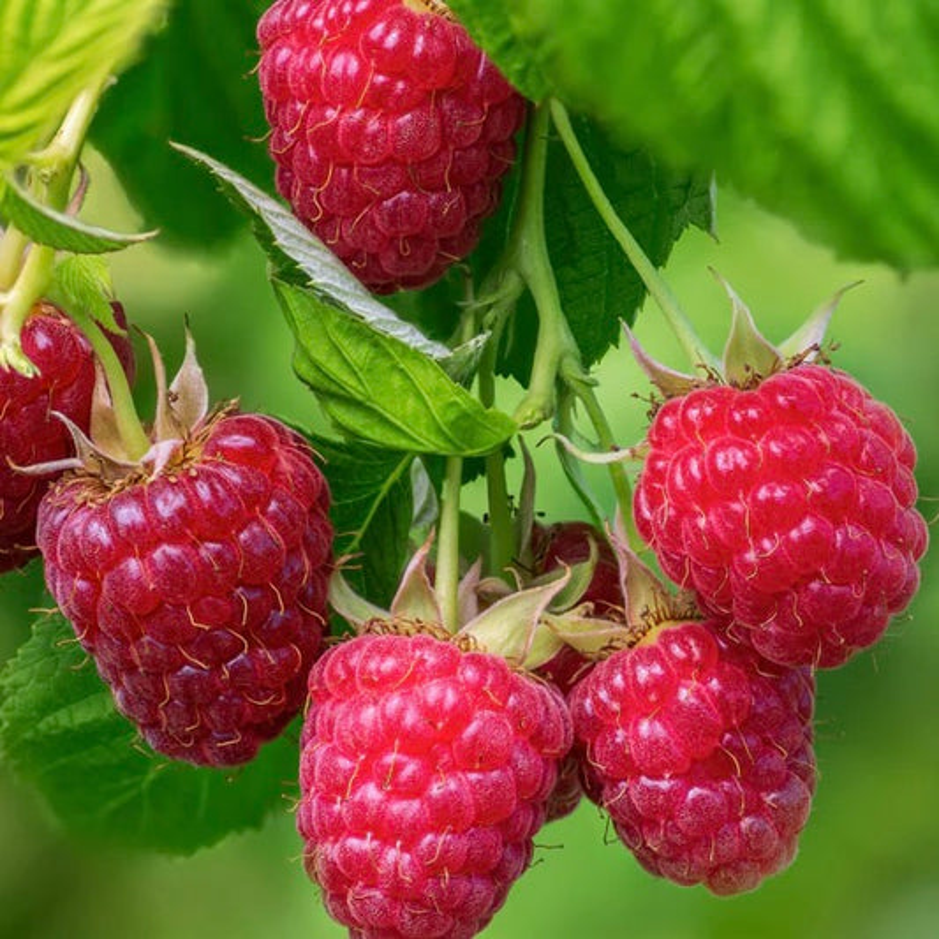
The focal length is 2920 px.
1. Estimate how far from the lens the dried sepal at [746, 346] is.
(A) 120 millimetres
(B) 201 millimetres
(B) 201 millimetres
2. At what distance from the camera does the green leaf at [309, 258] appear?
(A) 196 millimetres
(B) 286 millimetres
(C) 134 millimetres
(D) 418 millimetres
(A) 196 millimetres
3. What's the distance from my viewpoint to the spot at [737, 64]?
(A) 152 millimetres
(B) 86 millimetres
(A) 152 millimetres
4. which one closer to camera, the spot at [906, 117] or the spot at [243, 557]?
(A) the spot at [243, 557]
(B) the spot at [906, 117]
(B) the spot at [906, 117]
